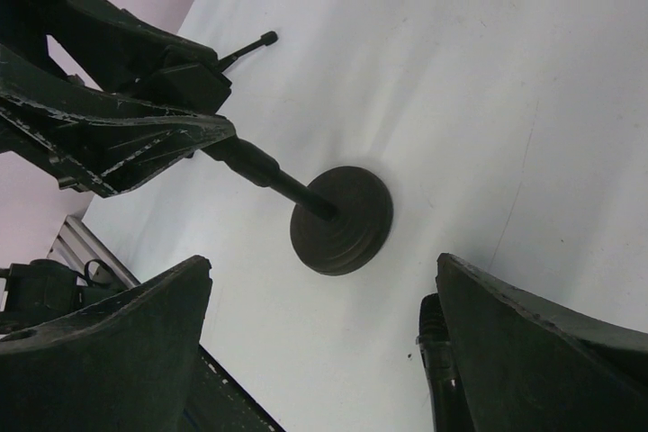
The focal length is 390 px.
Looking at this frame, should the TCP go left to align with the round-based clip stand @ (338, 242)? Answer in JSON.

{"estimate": false}

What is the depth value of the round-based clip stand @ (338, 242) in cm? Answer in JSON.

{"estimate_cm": 36.6}

